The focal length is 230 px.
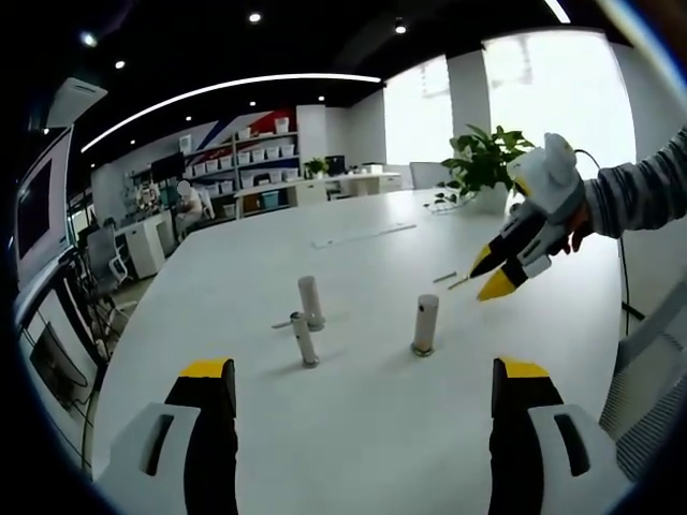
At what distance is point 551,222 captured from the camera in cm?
17.2

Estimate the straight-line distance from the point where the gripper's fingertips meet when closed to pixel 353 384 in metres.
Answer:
0.092

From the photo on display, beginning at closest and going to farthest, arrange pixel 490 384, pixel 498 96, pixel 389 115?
1. pixel 490 384
2. pixel 498 96
3. pixel 389 115

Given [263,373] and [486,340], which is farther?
[486,340]

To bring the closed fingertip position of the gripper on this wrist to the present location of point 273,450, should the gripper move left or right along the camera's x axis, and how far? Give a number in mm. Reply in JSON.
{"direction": "left", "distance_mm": 71}

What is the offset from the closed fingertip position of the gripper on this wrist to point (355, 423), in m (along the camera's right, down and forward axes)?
(-0.006, 0.071, 0.036)

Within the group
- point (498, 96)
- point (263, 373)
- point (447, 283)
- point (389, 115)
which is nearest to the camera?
point (263, 373)

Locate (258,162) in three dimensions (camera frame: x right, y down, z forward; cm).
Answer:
(-216.1, -216.2, 420.4)

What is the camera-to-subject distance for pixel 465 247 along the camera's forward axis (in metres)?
0.473

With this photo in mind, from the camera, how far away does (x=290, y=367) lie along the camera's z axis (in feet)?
0.685

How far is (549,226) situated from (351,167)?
3.993 m

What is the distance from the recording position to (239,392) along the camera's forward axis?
0.174m

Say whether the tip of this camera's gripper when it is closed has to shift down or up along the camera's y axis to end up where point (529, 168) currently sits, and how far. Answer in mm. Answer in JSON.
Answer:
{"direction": "up", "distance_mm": 147}

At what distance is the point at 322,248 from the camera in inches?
20.23

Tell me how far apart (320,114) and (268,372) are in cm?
580.4

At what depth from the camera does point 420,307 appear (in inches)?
7.83

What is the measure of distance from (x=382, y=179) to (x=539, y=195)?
10.390 ft

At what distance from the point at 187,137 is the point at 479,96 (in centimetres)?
554.8

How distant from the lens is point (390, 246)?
501 mm

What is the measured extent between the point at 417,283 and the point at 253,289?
10.67 inches

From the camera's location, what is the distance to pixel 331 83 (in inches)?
156.79

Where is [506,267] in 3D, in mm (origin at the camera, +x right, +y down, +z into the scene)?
(165, 5, 216)

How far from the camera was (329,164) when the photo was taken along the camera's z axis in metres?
3.345

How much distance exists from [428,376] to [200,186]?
543.5 cm

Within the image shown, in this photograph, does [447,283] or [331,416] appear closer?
[331,416]

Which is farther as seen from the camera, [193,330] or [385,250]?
[385,250]

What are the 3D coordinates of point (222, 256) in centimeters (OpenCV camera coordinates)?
(-35.1, -1.6, 51.2)
